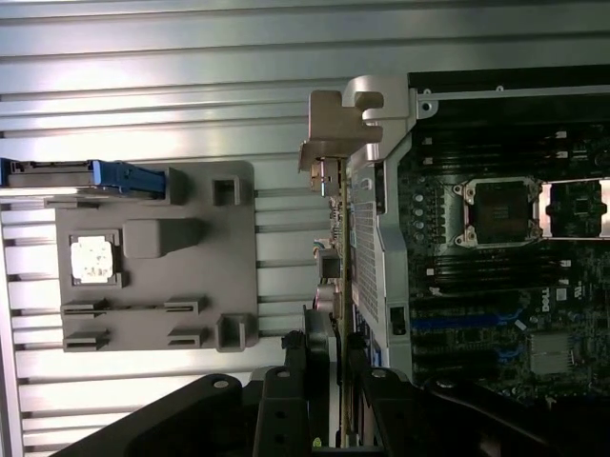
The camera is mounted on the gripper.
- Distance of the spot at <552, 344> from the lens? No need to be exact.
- 41 centimetres.
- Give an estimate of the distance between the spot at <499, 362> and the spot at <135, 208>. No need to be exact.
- 44 centimetres.
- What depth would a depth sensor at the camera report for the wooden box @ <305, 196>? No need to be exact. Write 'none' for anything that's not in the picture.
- none
